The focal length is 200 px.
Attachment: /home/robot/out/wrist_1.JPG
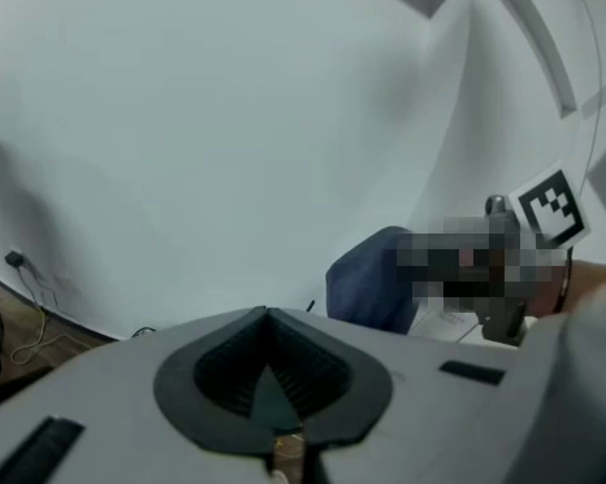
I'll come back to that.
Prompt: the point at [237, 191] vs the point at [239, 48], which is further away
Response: The point at [237, 191]

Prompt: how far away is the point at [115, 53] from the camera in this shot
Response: 14.9cm

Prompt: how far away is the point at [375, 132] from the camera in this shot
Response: 35.6cm

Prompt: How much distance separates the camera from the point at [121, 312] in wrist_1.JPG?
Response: 48.7cm

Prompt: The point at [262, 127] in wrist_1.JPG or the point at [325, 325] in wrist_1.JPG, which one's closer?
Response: The point at [325, 325] in wrist_1.JPG

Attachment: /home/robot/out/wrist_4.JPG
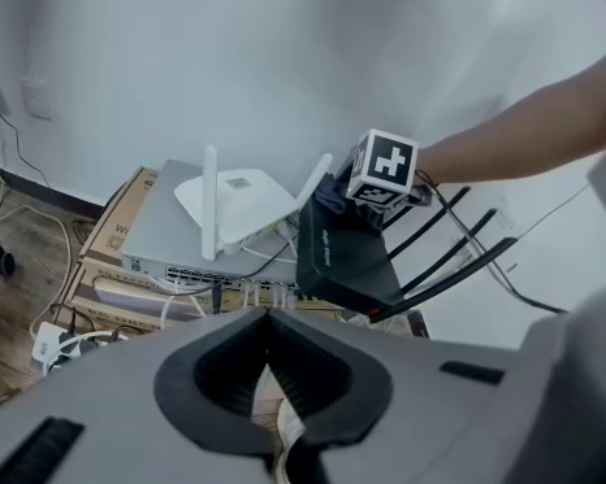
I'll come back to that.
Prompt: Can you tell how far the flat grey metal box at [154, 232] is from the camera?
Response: 19.1cm

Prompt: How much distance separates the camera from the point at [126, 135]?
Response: 26.1cm

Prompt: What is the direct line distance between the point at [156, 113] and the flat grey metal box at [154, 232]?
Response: 25.5cm

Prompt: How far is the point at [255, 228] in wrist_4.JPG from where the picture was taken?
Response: 24.6cm

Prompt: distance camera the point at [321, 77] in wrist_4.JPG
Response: 27.1cm

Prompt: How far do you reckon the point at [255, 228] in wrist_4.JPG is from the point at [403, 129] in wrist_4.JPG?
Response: 37.8cm

